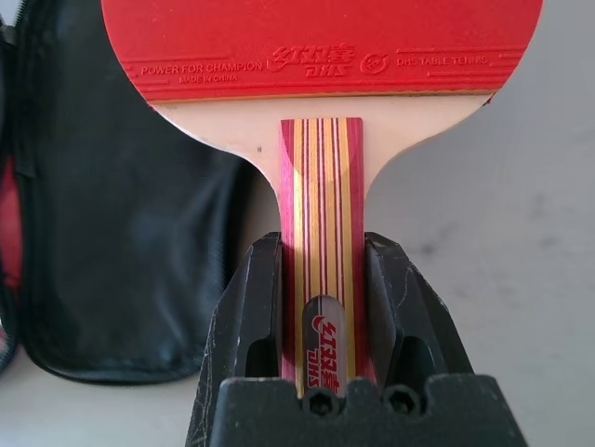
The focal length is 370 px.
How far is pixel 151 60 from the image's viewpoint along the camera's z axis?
0.345 ft

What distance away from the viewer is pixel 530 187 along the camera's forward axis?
0.159 meters

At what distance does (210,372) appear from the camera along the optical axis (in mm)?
70

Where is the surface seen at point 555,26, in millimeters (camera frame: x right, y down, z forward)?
(122, -91, 168)

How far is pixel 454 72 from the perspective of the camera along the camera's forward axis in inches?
4.09

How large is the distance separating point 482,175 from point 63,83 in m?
0.245

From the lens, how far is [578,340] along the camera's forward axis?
145 millimetres

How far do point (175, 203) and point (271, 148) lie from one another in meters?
0.100

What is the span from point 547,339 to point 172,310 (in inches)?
6.58

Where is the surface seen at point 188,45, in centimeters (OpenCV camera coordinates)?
(-3.0, -5.1, 10.4)

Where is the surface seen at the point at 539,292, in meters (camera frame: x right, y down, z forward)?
(0.103, 0.029, 0.151)

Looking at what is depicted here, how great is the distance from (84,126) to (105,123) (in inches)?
0.56

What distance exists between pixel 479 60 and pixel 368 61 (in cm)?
3.1

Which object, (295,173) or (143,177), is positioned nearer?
(295,173)

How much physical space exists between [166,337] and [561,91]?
21.7 cm

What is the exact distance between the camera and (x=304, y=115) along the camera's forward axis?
10.8 cm

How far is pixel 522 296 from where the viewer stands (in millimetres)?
152

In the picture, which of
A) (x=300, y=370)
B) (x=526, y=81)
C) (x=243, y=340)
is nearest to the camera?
(x=243, y=340)

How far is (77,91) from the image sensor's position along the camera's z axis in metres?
0.223

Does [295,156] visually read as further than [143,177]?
No

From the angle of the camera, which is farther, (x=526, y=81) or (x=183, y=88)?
(x=526, y=81)

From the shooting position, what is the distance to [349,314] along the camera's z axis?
0.341 ft

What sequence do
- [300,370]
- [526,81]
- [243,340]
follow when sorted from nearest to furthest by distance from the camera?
1. [243,340]
2. [300,370]
3. [526,81]
